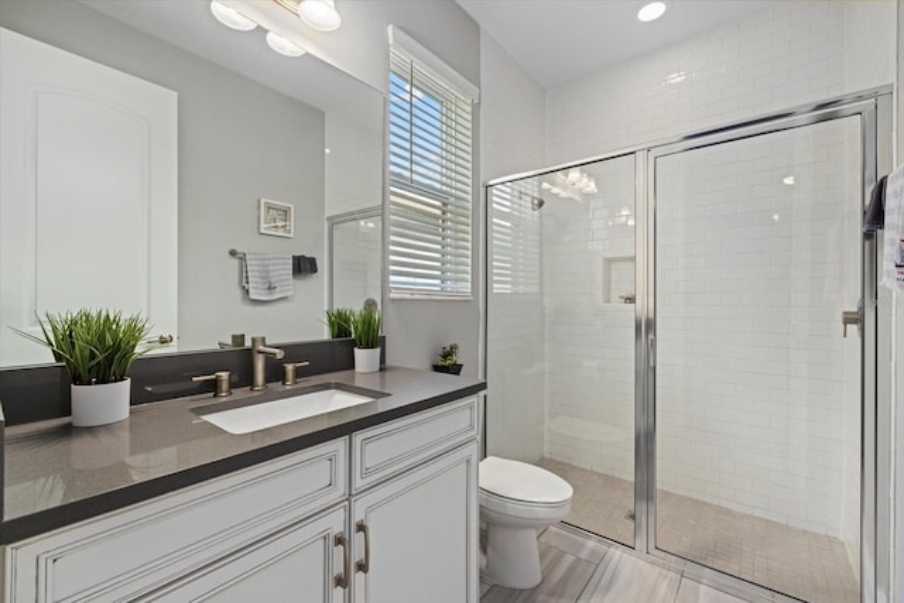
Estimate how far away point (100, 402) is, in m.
0.943
